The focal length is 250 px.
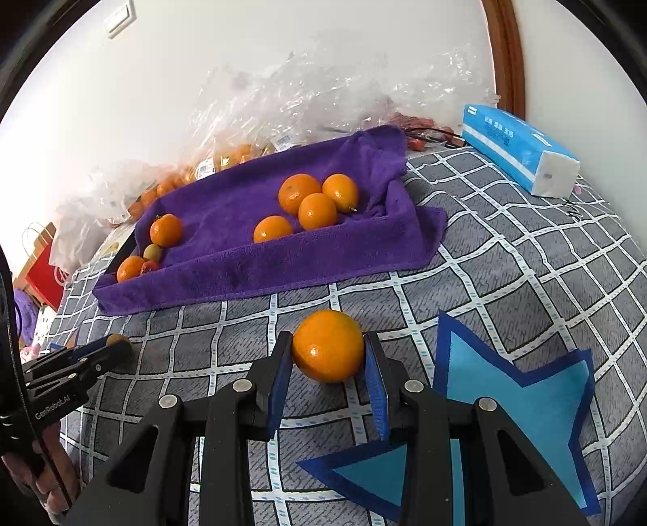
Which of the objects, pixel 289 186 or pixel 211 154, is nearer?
pixel 289 186

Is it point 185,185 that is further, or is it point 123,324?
point 185,185

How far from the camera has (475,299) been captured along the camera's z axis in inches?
5.11

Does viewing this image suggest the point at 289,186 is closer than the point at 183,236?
Yes

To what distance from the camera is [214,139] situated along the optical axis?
1.231 feet

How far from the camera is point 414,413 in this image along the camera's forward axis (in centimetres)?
6.6

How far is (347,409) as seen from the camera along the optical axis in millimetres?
108

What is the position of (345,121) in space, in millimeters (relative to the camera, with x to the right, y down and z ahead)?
(25, -230, 319)

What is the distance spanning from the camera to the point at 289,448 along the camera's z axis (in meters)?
0.097

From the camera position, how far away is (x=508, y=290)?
0.404ft

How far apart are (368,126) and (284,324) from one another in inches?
12.26

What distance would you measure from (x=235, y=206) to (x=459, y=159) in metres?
0.281

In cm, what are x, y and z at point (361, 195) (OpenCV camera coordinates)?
(3.3, -7.9, 23.4)

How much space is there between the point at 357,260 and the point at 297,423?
0.344 feet

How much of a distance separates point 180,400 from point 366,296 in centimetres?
12.0

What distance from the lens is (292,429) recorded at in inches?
4.11

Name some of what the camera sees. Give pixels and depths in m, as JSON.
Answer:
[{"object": "orange", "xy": [328, 345], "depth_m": 0.101}]

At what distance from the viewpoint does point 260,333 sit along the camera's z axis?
154 millimetres
